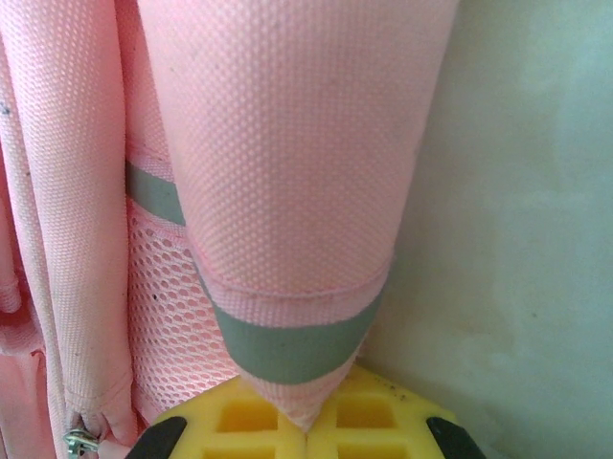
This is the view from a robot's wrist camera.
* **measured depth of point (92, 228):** 3 in.
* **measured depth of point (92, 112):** 3 in.
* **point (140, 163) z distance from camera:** 3 in.
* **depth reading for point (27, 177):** 3 in.
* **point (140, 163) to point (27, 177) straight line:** 1 in.
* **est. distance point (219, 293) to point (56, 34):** 2 in.
